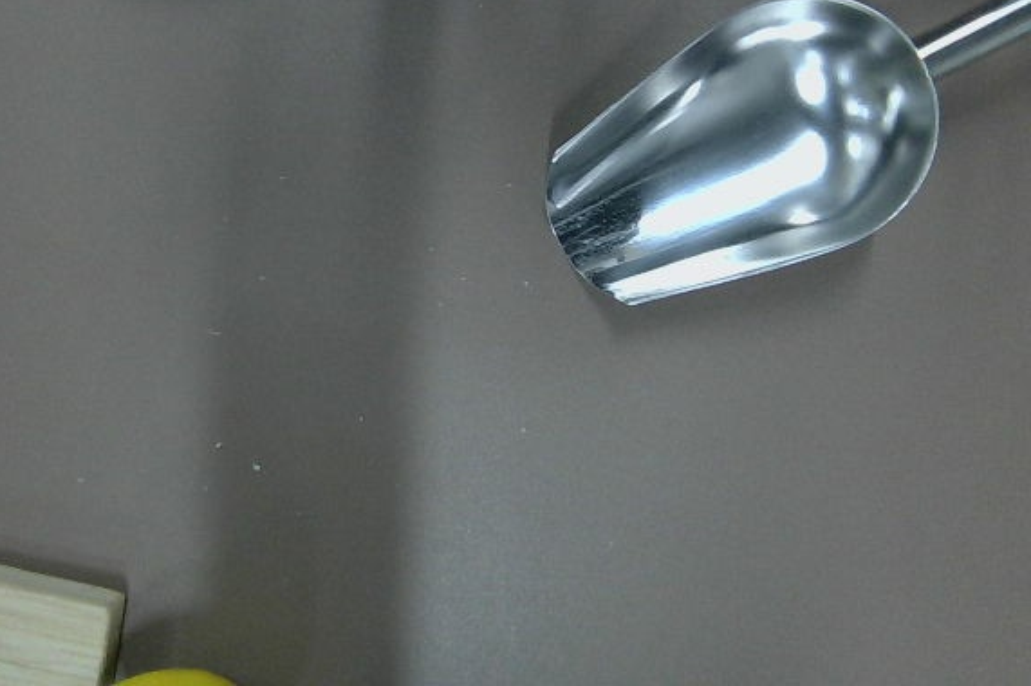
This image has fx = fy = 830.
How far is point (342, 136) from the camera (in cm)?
35.7
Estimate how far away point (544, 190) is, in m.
0.352
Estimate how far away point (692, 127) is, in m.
0.327
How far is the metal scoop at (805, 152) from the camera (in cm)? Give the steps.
Actual span ≈ 9.6 cm
Endpoints: (759, 4), (835, 247)
Apparent span = √((835 − 759)² + (247 − 4)²) = 255 px
Depth = focal length × actual span ÷ apparent span = 830 × 9.6 ÷ 255 = 31.2 cm
